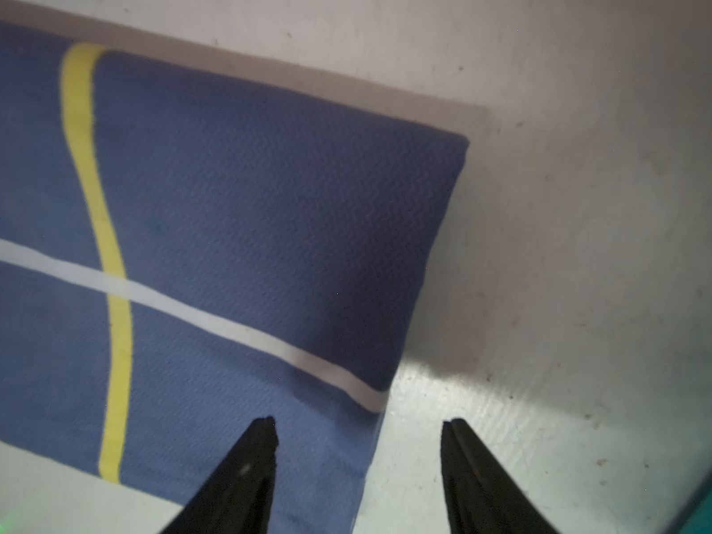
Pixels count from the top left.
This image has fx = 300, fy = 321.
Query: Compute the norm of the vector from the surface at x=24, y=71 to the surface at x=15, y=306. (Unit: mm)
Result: 84
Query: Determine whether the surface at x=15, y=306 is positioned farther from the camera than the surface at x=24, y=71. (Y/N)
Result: Y
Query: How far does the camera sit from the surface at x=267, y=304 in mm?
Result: 104
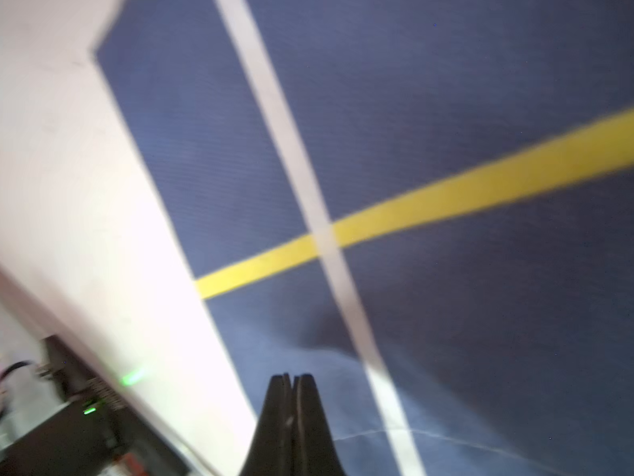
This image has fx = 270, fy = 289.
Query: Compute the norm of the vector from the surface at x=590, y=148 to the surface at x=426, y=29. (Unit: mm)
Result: 51
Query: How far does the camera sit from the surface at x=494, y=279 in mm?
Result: 86
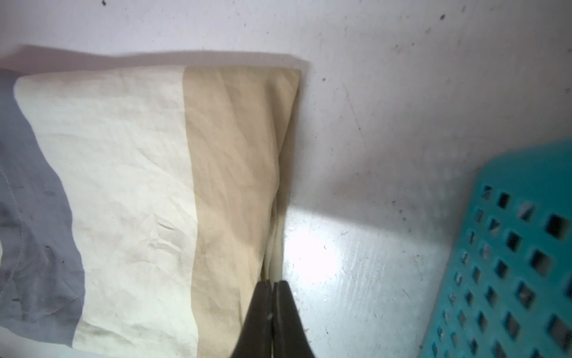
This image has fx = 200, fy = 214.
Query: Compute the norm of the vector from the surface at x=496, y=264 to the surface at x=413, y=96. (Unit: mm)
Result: 81
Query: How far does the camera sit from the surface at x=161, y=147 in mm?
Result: 119
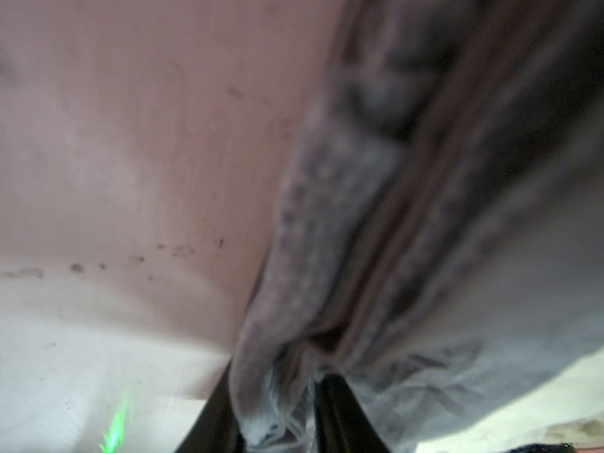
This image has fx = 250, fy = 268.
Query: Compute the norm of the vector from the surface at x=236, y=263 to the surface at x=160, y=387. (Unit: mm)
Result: 83
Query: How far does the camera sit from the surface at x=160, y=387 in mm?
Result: 103
